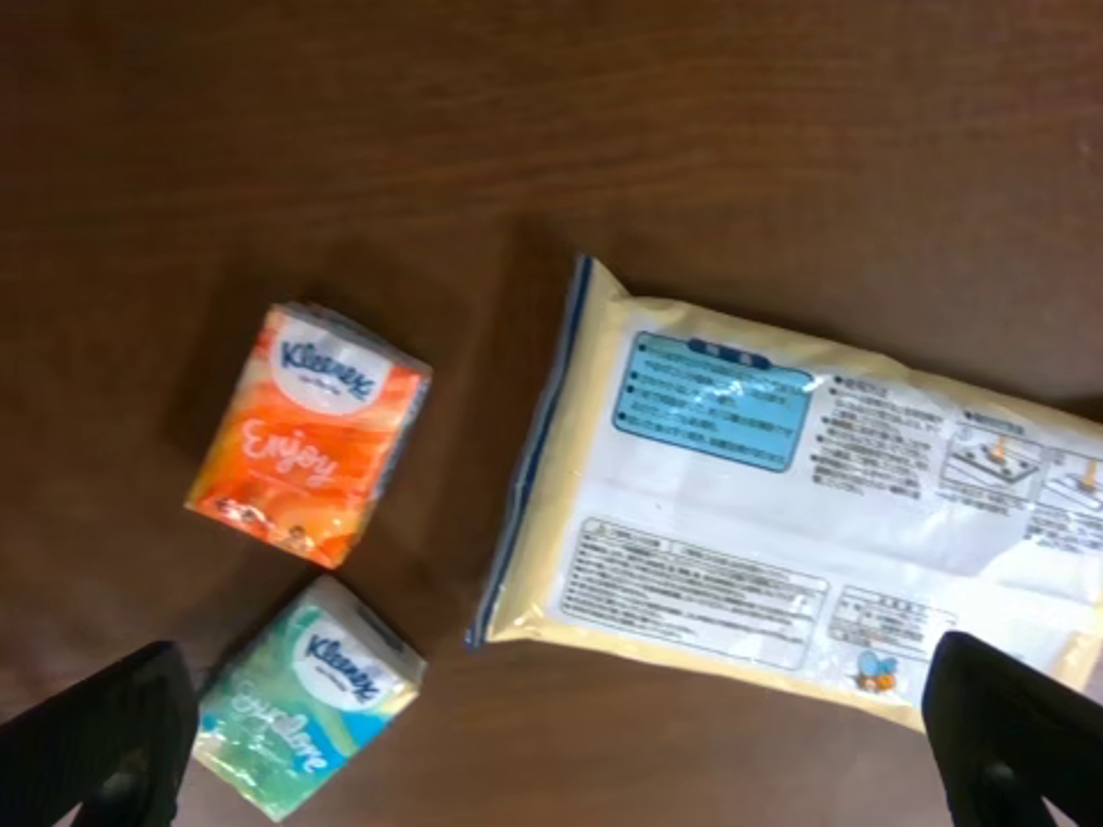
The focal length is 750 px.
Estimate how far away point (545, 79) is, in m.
0.24
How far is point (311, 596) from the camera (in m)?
0.25
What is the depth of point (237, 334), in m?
0.26
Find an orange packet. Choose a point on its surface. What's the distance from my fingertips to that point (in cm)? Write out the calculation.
Where the fingertips would meet: at (558, 678), depth ≈ 9.5 cm
Orange packet: at (329, 389), depth ≈ 23.4 cm
Ahead = object depth − fingertip depth = 23.4 − 9.5 = 13.9 cm
Right of the fingertips ≈ -7.3 cm
Down from the fingertips ≈ -4.2 cm
Straight-line distance = √(ahead² + right² + down²) = √(13.9² + (-7.3)² + (-4.2)²) = 16.3 cm
